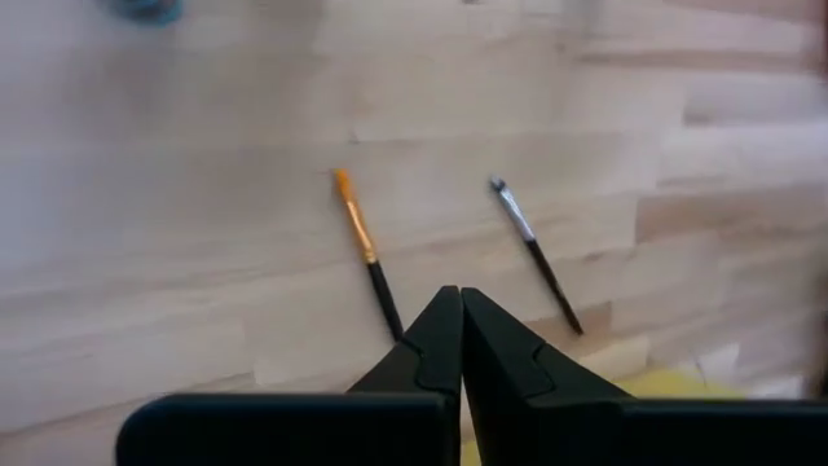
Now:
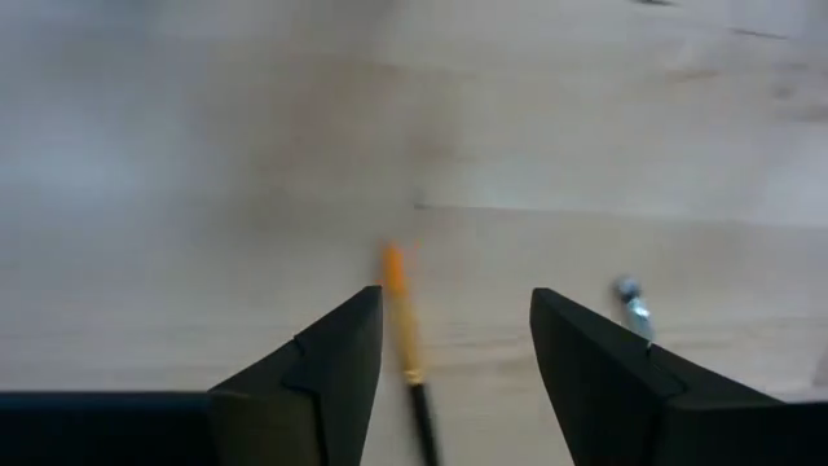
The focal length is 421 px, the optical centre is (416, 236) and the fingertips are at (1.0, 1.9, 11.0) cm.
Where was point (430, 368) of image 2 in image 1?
[380, 252]
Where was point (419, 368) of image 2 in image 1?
[373, 252]
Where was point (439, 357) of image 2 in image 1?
[385, 244]
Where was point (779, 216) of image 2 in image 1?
[578, 127]
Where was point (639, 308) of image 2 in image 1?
[507, 195]
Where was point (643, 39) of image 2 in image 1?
[469, 25]
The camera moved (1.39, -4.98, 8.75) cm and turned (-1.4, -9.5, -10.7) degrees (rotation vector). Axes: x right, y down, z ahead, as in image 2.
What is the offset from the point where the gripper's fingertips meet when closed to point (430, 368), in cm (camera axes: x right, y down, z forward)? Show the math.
Match in image 1: (380, 252)
Lens distortion: small
With the camera's turn undone = (380, 252) rotated by (1.4, 9.5, 10.7) degrees = (448, 241)
Disparity in y = 241 - 368 = -127 px
Pixels from centre = 241 - 236 = 5 px
Depth = (focal length * move down - pixels from centre * move ahead) / disparity = (421 * (-4.98) - 5 * 8.75) / (-127) = (-2096.58 - 43.75) / (-127) = -2140.33 / (-127) = 16.9 cm
Right of the camera = (x - centre x) * depth / focal length = (430 - 416) * 16.9 / 421 = 0.6 cm
Down from the camera = (y - centre y) * depth / focal length = (368 - 236) * 16.9 / 421 = 5.3 cm
From the fingertips = (right, down, depth) - fingertips = (0.6, 5.3, 16.9) - (1.0, 1.9, 11.0) = (-0.4, 3.4, 5.9) cm
Is that point where the fingertips would close? no
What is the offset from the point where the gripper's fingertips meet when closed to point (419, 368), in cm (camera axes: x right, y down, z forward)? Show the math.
Match in image 1: (373, 252)
Lens distortion: small
With the camera's turn undone = (373, 252) rotated by (1.4, 9.5, 10.7) degrees = (441, 240)
Disparity in y = 240 - 368 = -128 px
Pixels from centre = 240 - 236 = 4 px
Depth = (focal length * move down - pixels from centre * move ahead) / disparity = (421 * (-4.98) - 4 * 8.75) / (-128) = (-2096.58 - 35) / (-128) = -2131.58 / (-128) = 16.7 cm
Right of the camera = (x - centre x) * depth / focal length = (419 - 416) * 16.7 / 421 = 0.1 cm
Down from the camera = (y - centre y) * depth / focal length = (368 - 236) * 16.7 / 421 = 5.2 cm
From the fingertips = (right, down, depth) - fingertips = (0.1, 5.2, 16.7) - (1.0, 1.9, 11.0) = (-0.9, 3.3, 5.7) cm
Is that point where the fingertips would close? no
